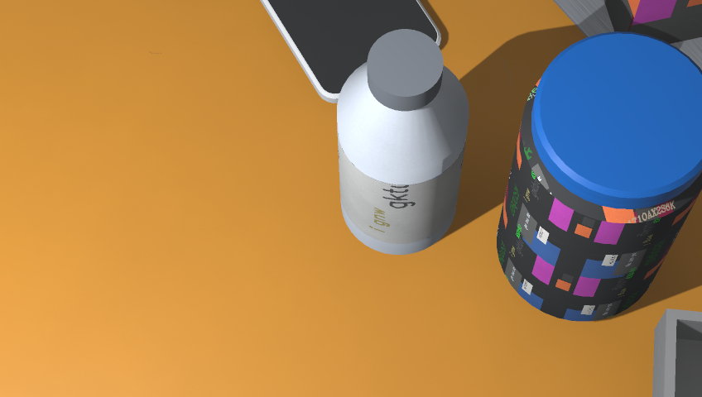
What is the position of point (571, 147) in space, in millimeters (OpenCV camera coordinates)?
(83, -19, 560)

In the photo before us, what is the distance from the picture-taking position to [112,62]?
2.444 ft

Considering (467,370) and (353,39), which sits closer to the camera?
(467,370)

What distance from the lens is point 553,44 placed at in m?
0.746

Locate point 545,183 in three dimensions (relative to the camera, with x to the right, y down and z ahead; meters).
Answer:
(0.075, -0.006, 0.576)

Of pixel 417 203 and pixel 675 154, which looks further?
pixel 417 203

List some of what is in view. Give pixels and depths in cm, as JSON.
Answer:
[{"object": "jar", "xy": [602, 174], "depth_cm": 55.6}]

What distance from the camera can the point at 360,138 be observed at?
2.001ft

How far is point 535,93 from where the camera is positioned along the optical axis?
1.933ft

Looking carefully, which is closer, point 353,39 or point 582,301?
point 582,301

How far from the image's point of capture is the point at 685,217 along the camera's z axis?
602 mm

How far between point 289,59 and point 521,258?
6.67 inches

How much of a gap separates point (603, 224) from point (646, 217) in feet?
0.054

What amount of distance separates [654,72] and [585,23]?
18.1 cm

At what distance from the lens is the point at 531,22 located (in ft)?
2.464

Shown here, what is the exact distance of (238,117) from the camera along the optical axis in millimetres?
733

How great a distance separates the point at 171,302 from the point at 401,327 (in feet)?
0.355

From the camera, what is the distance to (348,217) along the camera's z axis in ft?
2.290
